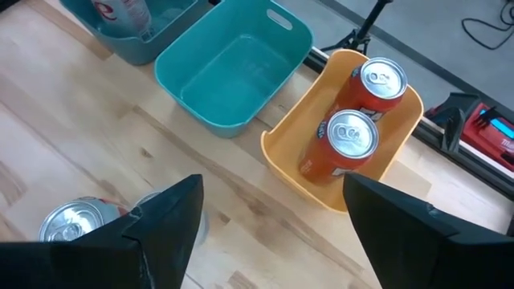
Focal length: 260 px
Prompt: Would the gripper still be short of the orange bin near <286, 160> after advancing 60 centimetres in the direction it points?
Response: no

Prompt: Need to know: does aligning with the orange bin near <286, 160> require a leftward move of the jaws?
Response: no

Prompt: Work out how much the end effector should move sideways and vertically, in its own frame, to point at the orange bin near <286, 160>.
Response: 3.4 centimetres right / 10.3 centimetres down

